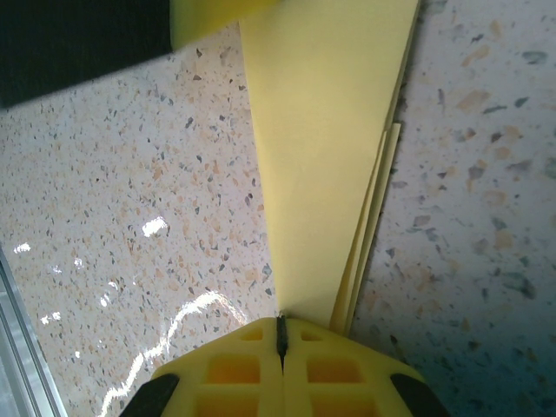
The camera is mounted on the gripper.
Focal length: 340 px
<question>Pixel (414,363) is how far from the camera? Round it.</question>
<answer>8 centimeters.</answer>
<question>Going by depth from the camera, is pixel (60,40) the nearer one relative to pixel (341,187)?</question>
<answer>Yes.</answer>
<question>Give the depth of pixel (433,184) relative to the camera. Round it.</question>
<answer>7 centimeters.</answer>
<question>I want to know how far pixel (109,17) is from the camera. Round it.</question>
<answer>6 centimeters.</answer>
<question>Give me the depth of pixel (373,53). Round it.</question>
<answer>7 centimeters.</answer>
<question>Find the distance between pixel (109,17) and pixel (433,184). Round it.</question>
<answer>7 centimeters.</answer>
